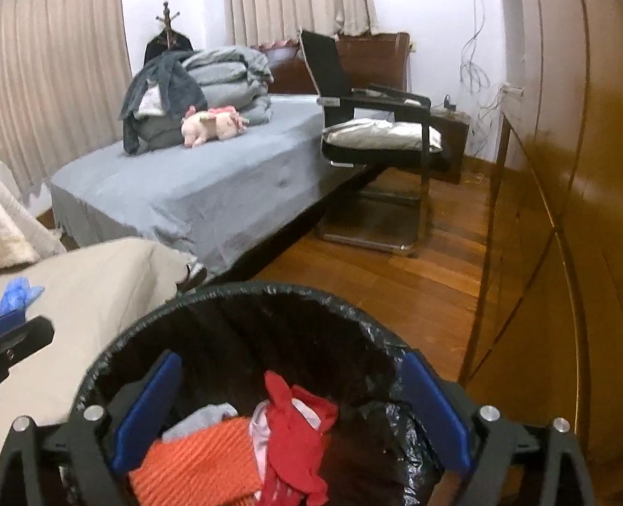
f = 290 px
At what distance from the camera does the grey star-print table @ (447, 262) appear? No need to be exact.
Grey star-print table not visible
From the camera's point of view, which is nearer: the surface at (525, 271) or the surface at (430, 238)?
The surface at (525, 271)
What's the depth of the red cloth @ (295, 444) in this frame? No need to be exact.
25 cm
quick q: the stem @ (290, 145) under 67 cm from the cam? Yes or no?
Stem not visible
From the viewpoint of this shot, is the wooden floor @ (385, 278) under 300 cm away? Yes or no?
Yes
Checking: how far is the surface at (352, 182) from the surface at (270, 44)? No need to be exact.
176 cm
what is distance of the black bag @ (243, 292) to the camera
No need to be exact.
32 cm
